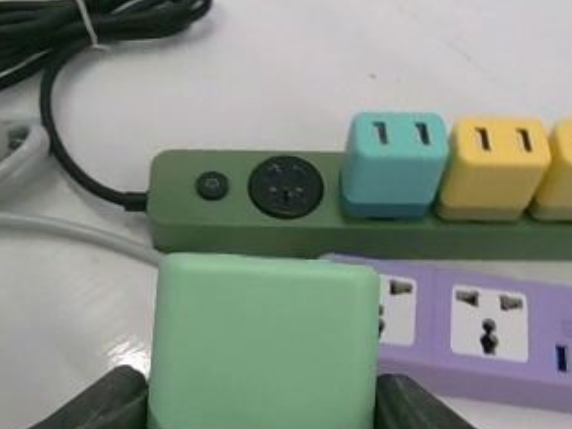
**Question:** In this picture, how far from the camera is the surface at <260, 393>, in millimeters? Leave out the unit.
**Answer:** 122

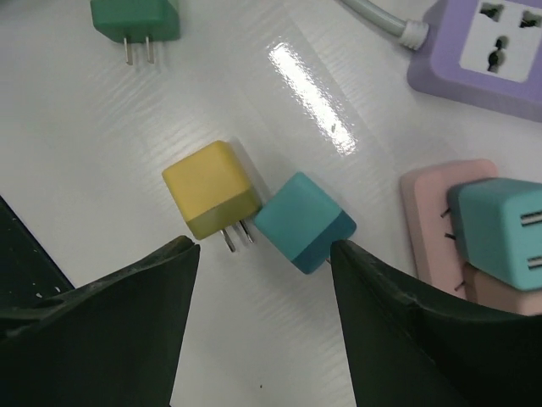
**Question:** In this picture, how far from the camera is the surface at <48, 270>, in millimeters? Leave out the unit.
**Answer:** 222

